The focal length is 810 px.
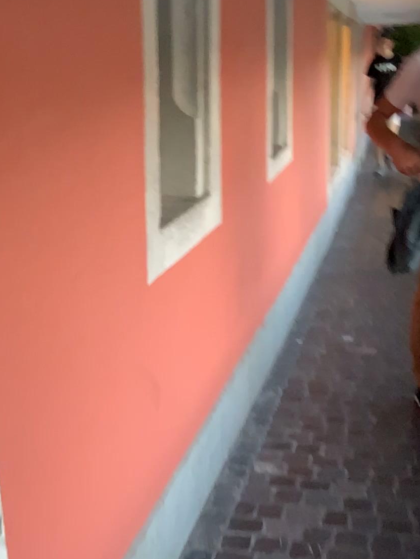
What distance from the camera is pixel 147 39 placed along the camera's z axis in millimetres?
2060

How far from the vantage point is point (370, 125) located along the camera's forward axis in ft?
10.3

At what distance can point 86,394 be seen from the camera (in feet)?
5.55

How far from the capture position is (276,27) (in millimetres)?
4050

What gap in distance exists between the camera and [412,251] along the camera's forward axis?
2818 millimetres

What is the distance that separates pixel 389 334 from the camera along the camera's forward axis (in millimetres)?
4300

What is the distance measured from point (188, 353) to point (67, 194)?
1090mm

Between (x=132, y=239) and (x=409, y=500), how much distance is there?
1.35 m

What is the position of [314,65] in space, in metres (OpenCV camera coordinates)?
(0.64, -1.31, 4.99)

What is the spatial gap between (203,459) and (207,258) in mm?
688

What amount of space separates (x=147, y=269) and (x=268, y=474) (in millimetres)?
1064

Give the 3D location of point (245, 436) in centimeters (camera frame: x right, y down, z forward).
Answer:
(14, 61, 313)

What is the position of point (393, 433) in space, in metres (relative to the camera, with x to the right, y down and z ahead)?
(0.71, 0.59, 3.14)

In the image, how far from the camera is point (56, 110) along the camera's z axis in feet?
4.91

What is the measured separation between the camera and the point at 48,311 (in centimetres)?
150

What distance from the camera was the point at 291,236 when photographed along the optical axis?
4611 millimetres
